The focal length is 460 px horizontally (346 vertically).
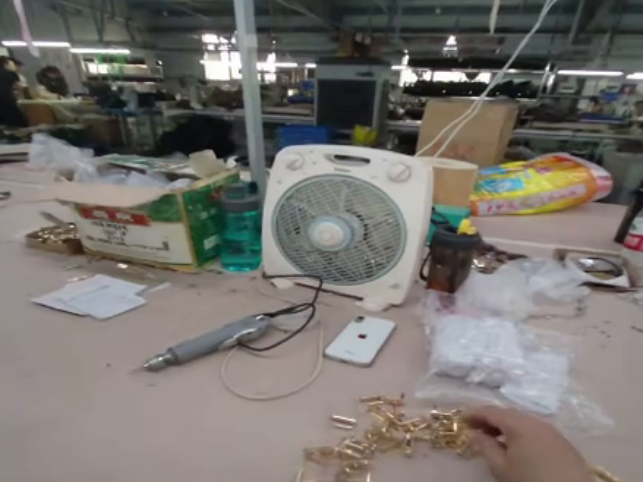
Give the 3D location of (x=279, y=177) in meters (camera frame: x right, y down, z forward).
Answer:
(-0.074, -0.155, 0.860)

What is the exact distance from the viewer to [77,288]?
90.3 centimetres

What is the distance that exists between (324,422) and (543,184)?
1.424 m

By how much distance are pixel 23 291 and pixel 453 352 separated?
808 mm

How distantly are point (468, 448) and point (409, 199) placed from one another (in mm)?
482

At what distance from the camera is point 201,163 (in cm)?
92.9

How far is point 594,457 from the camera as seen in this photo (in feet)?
1.538

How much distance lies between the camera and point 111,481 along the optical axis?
1.503 ft

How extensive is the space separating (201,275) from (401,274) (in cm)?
42.6

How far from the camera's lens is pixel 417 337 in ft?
2.412

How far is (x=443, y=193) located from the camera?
124.3 centimetres

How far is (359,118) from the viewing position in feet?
16.014

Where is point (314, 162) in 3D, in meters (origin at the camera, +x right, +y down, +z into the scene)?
(-0.010, -0.182, 0.813)

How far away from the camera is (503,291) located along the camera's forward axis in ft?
2.622

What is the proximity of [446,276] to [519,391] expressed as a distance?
0.293 m

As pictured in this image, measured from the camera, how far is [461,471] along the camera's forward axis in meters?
0.466

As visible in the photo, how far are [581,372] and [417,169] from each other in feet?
1.541

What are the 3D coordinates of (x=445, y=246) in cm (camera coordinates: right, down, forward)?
(21.7, 1.4, 78.0)
